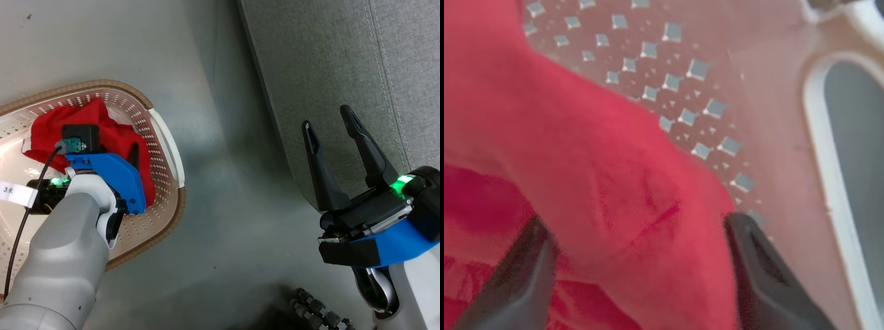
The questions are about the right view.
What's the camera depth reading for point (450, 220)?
119 mm
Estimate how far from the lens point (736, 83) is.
109 mm
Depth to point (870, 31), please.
81 mm
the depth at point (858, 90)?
294 mm
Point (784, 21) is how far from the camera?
91 mm
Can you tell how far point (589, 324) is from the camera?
112 mm
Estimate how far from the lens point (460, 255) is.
119 mm
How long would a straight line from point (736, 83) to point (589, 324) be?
72 mm
